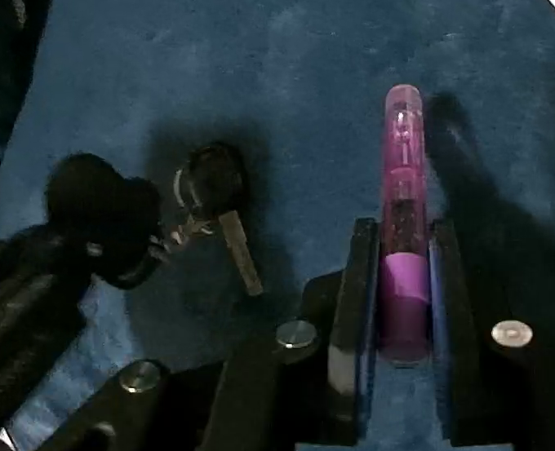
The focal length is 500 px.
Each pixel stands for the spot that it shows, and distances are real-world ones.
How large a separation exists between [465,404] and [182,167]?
0.652 ft

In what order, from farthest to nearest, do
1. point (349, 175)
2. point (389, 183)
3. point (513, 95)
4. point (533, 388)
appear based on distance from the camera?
point (349, 175), point (513, 95), point (389, 183), point (533, 388)

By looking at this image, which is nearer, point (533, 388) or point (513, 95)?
point (533, 388)

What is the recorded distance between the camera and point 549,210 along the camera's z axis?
0.139 m

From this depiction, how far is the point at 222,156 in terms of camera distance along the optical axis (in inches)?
8.64

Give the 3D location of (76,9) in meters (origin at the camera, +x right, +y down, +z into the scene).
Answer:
(-0.152, -0.142, 0.316)

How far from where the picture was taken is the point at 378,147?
0.583 feet

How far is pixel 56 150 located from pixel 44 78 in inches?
2.45

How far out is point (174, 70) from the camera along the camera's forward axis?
0.246 m

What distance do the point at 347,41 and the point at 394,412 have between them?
0.143 m

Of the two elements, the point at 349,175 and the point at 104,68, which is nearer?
the point at 349,175

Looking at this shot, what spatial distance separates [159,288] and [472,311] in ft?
0.666

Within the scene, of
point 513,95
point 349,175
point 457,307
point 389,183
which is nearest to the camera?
point 457,307

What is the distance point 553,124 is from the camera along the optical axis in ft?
0.445

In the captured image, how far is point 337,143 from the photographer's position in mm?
189

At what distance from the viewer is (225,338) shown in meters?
0.237

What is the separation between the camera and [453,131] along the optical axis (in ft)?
0.519

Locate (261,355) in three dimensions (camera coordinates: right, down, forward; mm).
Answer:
(-3, 22, 84)

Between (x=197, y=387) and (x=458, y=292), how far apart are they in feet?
0.169

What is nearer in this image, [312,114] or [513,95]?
[513,95]

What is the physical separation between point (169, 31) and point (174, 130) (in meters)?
0.053

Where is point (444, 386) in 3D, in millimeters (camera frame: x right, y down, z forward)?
(25, 27, 76)

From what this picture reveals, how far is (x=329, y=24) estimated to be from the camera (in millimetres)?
187
